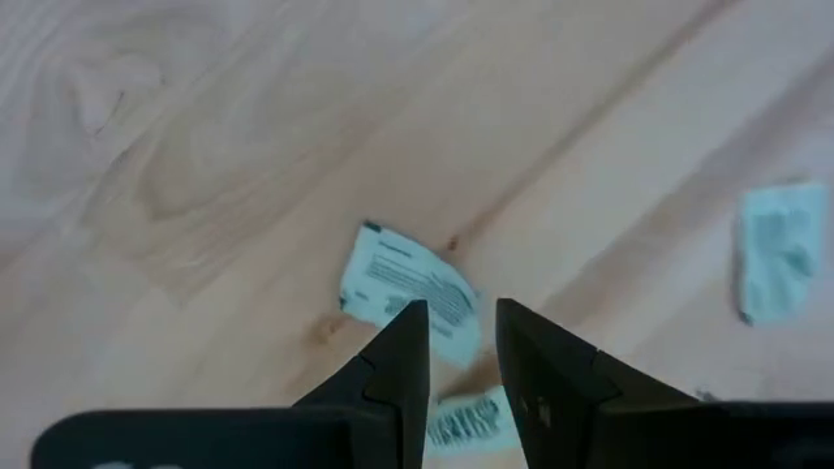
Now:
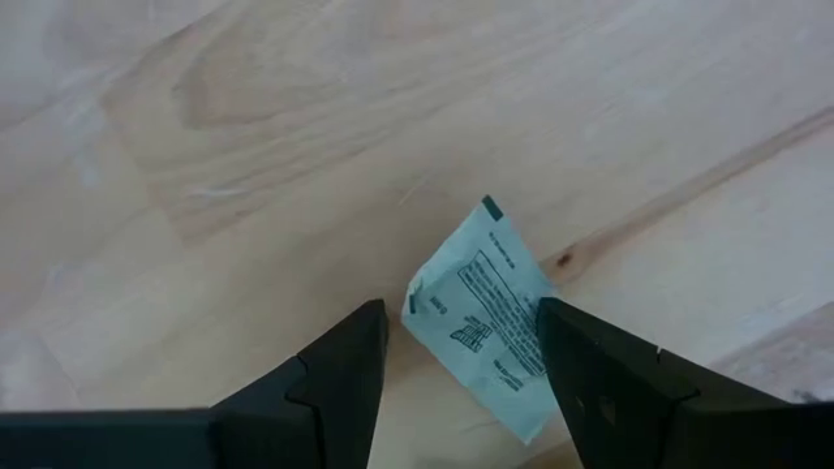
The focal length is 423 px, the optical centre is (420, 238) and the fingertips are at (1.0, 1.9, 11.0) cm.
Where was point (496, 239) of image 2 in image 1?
[387, 244]
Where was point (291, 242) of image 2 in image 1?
[256, 282]
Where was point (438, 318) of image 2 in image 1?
[366, 303]
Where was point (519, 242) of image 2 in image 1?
[410, 242]
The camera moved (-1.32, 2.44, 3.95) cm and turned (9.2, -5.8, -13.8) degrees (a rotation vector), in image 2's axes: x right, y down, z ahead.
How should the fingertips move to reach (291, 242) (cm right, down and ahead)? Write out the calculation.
In image 1: (256, 282)
Lens distortion: small
Without the rotation = (256, 282) rotated by (-9.2, 5.8, 13.8) degrees = (287, 314)
Shift in y = 314 − 242 = 72 px
Pixels from centre = 314 − 238 = 76 px
Depth = (focal length × move down − pixels from centre × move ahead) / shift = (423 × 2.44 − 76 × 3.95) / 72 = (1032.12 − 300.2) / 72 = 731.92 / 72 = 10.2 cm
Right of the camera = (x − centre x) × depth / focal length = (291 − 420) × 10.2 / 423 = -3.1 cm
Down from the camera = (y − centre y) × depth / focal length = (242 − 238) × 10.2 / 423 = 0.1 cm
Offset = (right, down, depth) − fingertips = (-3.1, 0.1, 10.2) − (1.0, 1.9, 11.0) = (-4.1, -1.8, -0.8) cm
Between the fingers? no
